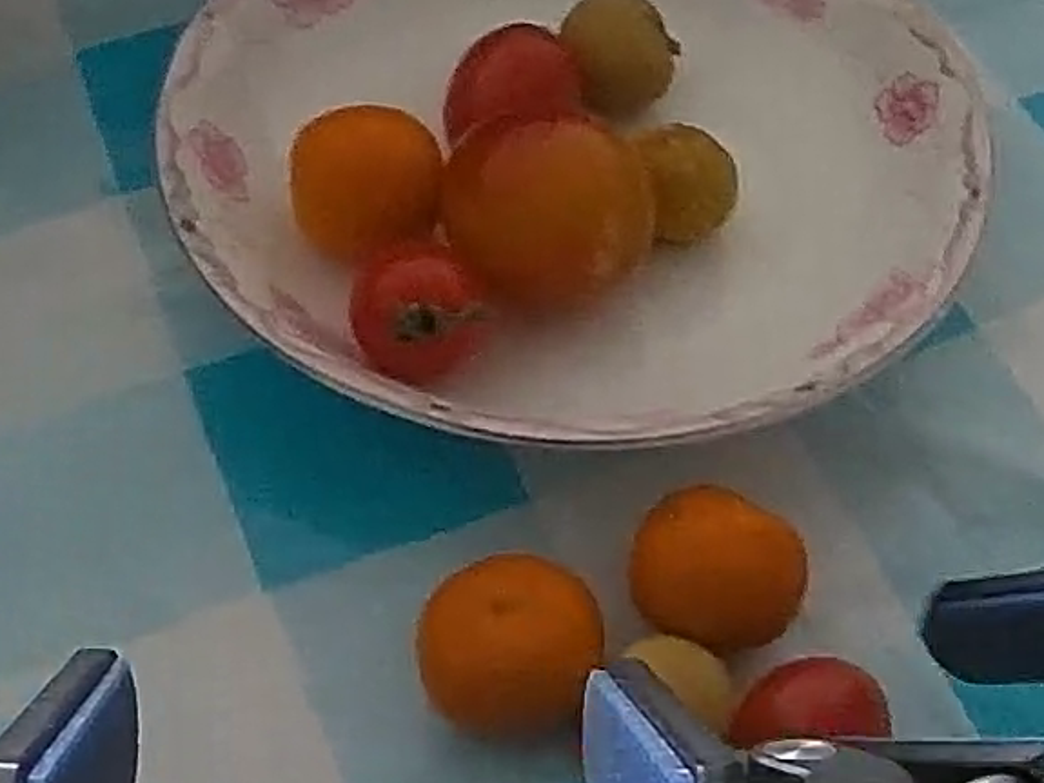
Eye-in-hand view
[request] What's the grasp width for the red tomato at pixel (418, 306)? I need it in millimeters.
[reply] 25 mm
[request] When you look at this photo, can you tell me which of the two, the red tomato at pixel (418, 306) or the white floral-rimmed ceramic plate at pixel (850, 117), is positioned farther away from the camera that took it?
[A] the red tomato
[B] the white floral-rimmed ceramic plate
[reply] [B]
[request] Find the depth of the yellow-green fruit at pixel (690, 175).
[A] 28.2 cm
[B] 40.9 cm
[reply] [A]
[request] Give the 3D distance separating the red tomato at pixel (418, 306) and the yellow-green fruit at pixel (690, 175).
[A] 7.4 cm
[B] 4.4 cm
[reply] [A]
